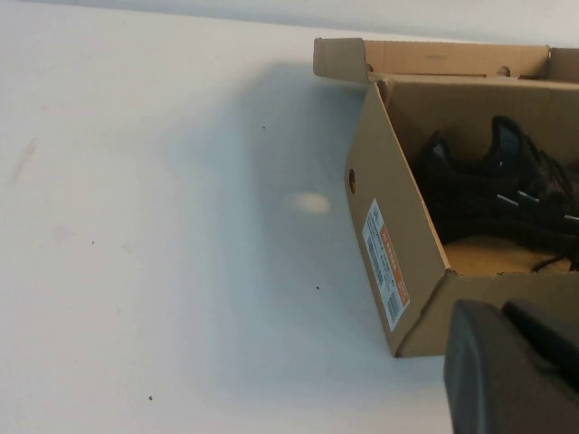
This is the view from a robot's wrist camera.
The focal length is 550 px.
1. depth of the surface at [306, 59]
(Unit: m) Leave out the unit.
0.717
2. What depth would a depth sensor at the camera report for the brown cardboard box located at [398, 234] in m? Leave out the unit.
0.432
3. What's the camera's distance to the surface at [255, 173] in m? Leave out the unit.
0.572
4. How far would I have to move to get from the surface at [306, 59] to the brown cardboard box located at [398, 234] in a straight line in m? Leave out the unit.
0.369
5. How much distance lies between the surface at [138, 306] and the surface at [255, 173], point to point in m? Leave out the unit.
0.192
